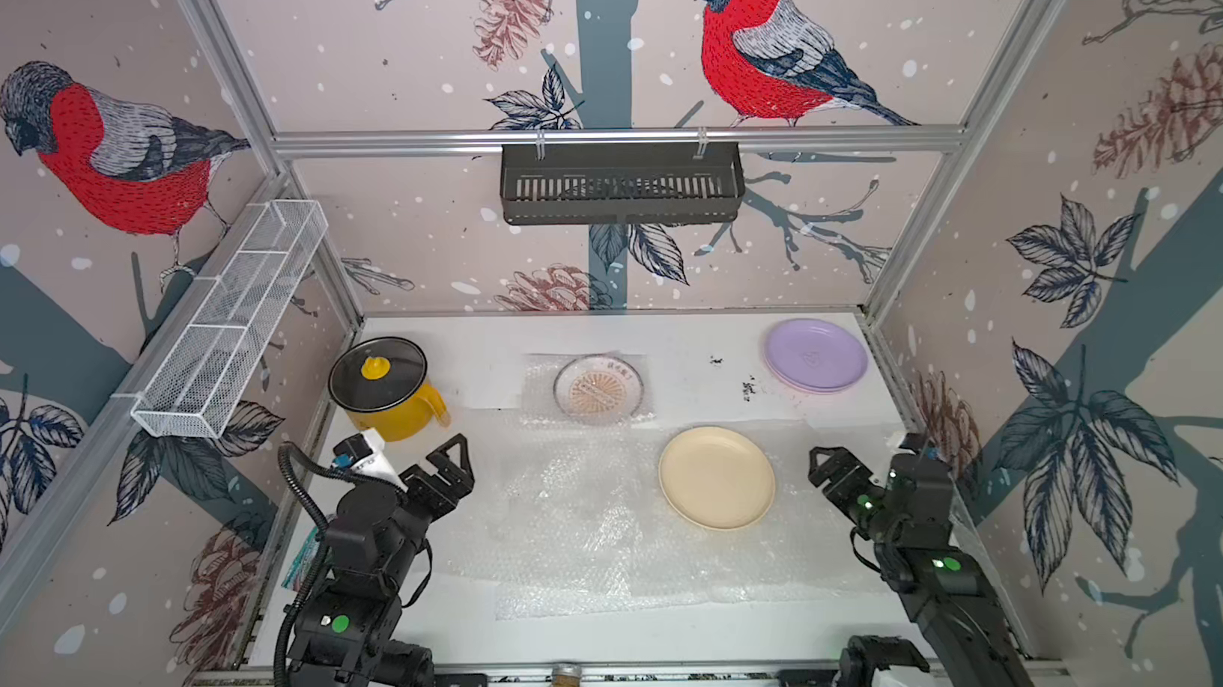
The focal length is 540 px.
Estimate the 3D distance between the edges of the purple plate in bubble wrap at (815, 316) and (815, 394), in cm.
20.1
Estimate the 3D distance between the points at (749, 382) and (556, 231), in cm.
50.1
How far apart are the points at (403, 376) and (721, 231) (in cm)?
69.3
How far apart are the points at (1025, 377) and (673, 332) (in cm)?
62.7
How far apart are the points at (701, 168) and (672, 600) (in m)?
0.715
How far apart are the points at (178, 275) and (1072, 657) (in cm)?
137.9
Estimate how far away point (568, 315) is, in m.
1.260
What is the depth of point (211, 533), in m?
0.825
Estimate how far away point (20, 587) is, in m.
0.508
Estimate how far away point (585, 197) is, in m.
1.068
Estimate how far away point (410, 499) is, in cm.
64.0
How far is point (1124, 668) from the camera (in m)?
0.674
